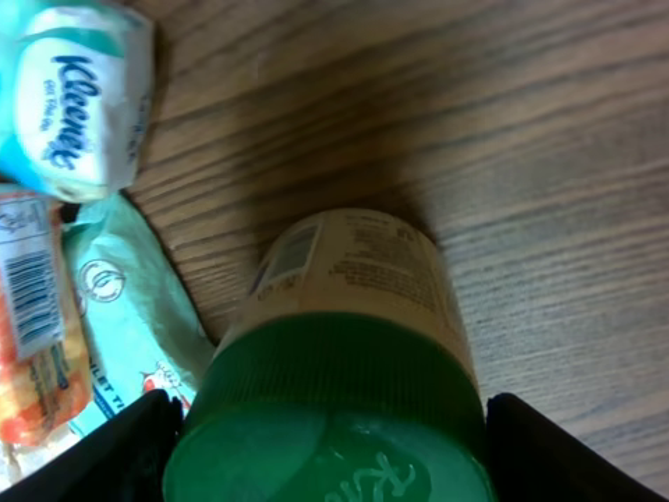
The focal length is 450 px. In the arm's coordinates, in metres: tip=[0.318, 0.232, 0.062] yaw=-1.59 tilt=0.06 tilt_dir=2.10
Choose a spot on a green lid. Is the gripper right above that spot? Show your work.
Green lid: pixel (335, 405)
Spot straight below the gripper: (355, 259)
Error right in the image ≈ 0.001 m
Error up in the image ≈ 0.022 m, ignoring height (the point only appears below the landing spot because of the viewpoint)
Image right, in the arm's axes = (cos(yaw), sin(yaw)) = (cos(-1.59), sin(-1.59)) = (-0.019, -1.000)
Image up, in the arm's axes = (-sin(yaw), cos(yaw)) = (1.000, -0.019)
Move = error right × image right + error up × image up = 0.001 × (-0.019, -1.000) + 0.022 × (1.000, -0.019) = (0.022, -0.001) m
Target = tip + move = (0.318, 0.232) + (0.022, -0.001) = (0.340, 0.231) m
Length of the move = √(0.022² + (-0.001)²) = 0.022 m
Lined up (within 0.02 m)? 0.022 ≥ 0.02, so no
